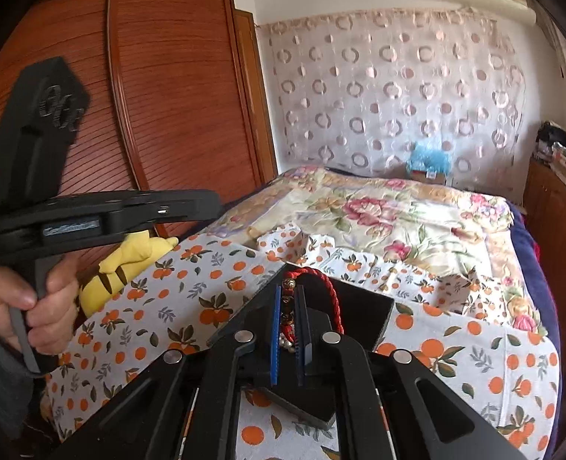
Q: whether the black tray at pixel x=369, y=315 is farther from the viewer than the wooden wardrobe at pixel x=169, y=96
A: Nope
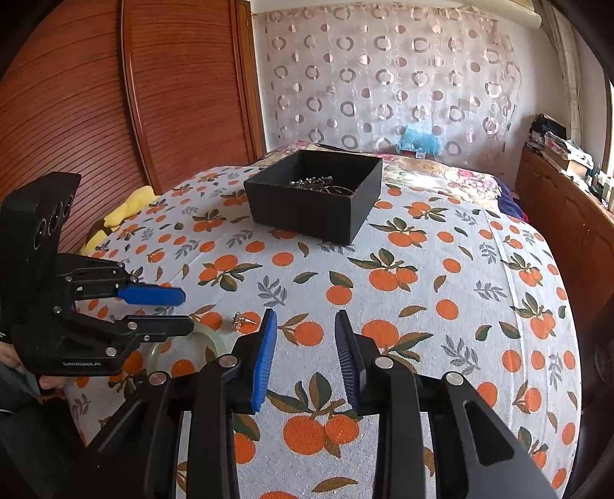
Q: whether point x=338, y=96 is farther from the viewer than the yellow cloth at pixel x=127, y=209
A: Yep
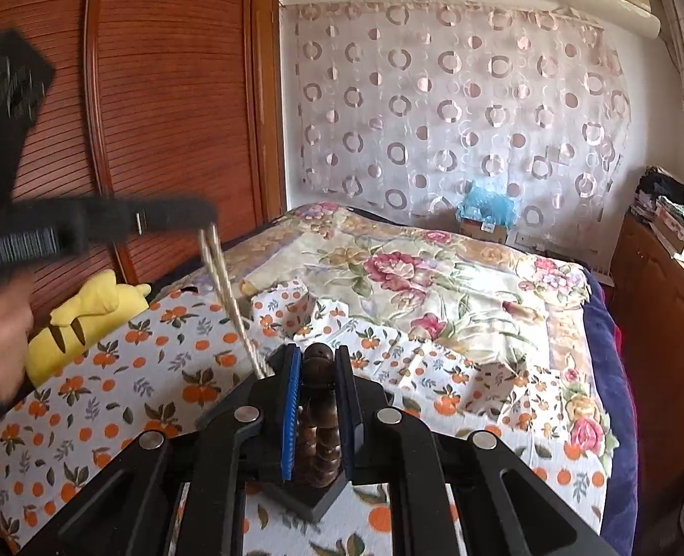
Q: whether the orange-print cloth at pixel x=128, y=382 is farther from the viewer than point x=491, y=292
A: Nope
